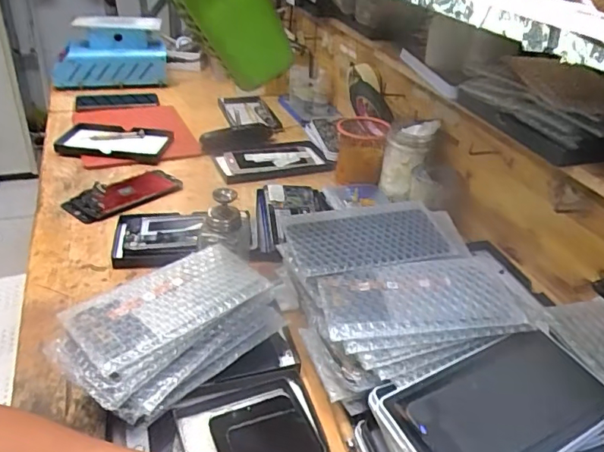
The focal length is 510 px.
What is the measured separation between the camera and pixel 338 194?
2.613ft

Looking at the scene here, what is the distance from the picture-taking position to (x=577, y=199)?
0.57 m

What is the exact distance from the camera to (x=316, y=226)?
1.752 feet

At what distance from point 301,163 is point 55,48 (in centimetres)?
144.7

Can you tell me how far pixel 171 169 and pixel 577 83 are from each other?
0.58 metres

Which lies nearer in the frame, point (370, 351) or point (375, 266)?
point (370, 351)

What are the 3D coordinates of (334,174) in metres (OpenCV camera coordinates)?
(0.054, -0.085, 0.856)

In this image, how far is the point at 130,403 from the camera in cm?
40.4

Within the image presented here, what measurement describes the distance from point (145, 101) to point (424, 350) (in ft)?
2.85

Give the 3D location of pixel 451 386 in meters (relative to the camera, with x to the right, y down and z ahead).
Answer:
(0.124, 0.133, 0.425)

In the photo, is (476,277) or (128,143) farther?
(128,143)

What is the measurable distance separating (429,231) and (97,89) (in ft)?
2.61

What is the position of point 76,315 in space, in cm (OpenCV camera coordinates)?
(-18.9, 7.5, 43.0)

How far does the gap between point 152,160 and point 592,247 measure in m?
0.63

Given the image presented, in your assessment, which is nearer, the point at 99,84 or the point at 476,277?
the point at 476,277

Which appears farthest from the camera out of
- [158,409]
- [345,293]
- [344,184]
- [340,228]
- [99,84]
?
[99,84]

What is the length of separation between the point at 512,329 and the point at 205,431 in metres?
0.28

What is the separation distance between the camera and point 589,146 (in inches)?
18.68

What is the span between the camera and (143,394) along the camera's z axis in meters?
0.41

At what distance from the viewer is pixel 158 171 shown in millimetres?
819

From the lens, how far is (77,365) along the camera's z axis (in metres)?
0.41

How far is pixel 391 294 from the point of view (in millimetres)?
470

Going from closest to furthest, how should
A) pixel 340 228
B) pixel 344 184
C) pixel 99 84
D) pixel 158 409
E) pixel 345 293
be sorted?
pixel 158 409
pixel 345 293
pixel 340 228
pixel 344 184
pixel 99 84
